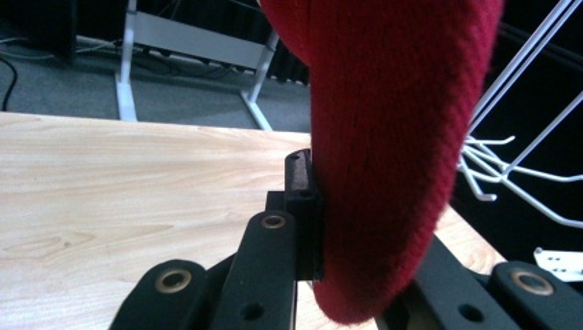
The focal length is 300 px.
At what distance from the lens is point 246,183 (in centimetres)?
42.4

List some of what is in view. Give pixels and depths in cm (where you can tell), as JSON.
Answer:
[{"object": "rack", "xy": [508, 165]}, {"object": "cap", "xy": [392, 138], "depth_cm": 5.3}]

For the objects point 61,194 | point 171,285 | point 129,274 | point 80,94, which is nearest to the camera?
point 171,285

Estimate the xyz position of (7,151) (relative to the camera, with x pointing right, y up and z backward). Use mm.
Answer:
(-295, 14, -308)

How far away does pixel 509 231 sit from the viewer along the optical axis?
3.607ft

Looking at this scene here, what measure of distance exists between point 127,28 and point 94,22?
482mm

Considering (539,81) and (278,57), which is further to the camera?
(278,57)

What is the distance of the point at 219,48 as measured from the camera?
1650 mm

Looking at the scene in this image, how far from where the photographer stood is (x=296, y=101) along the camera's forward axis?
230.3 centimetres

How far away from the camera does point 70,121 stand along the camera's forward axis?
378mm

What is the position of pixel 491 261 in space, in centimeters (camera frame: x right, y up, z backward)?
(35.8, -17.4, -53.1)

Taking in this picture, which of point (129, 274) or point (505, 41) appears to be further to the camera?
point (505, 41)

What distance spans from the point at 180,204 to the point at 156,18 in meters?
1.405

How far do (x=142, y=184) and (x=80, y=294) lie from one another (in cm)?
13.7

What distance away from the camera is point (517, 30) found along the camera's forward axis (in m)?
1.148

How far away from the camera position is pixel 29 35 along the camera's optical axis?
4.432ft

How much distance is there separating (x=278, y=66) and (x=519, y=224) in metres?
1.874

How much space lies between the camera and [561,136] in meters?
1.020
